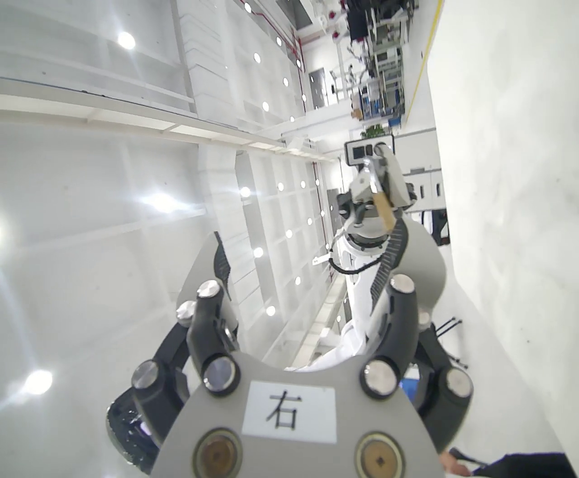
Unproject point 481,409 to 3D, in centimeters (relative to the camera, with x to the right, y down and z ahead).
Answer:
(146.2, 136.8, 149.9)

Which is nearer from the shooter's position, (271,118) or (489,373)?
(489,373)

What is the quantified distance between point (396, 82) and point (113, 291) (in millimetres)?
7517

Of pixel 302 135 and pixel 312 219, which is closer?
pixel 302 135

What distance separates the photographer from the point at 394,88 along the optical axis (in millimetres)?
5617

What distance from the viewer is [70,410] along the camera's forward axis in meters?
2.183

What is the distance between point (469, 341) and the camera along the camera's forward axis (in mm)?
1912

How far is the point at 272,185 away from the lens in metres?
6.039

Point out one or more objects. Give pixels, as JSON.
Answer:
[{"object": "padlock", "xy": [384, 206]}]

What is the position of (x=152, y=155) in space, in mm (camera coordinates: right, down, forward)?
(-2208, -1192, 3408)

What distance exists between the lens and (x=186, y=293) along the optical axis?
0.104 metres

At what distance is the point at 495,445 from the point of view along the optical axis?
4.018ft

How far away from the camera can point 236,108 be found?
4790 millimetres

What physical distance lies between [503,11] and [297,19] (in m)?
9.878

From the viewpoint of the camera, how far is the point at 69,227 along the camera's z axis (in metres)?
2.419

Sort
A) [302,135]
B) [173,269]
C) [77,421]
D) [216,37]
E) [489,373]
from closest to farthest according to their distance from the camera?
[489,373]
[77,421]
[173,269]
[216,37]
[302,135]

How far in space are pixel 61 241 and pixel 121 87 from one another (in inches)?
89.80

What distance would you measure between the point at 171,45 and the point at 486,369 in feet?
20.637
